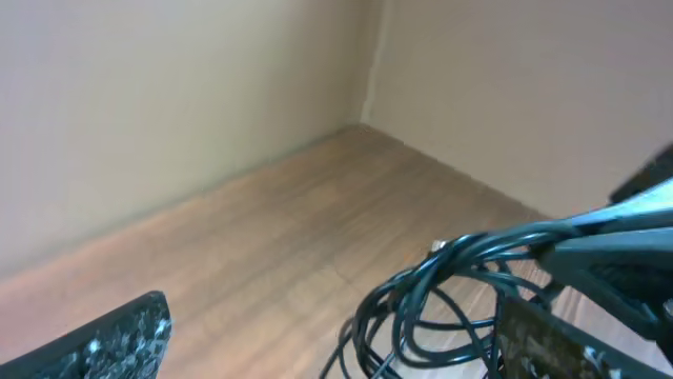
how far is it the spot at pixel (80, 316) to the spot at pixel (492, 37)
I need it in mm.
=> It comes to 886 mm.
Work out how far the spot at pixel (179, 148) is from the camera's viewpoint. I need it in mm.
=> About 615 mm.
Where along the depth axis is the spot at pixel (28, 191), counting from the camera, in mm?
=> 464 mm or so.
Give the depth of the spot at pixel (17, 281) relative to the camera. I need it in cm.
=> 48.3 cm or so.
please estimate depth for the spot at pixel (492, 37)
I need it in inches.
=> It's 28.6 in away.
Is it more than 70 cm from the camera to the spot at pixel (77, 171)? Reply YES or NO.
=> NO
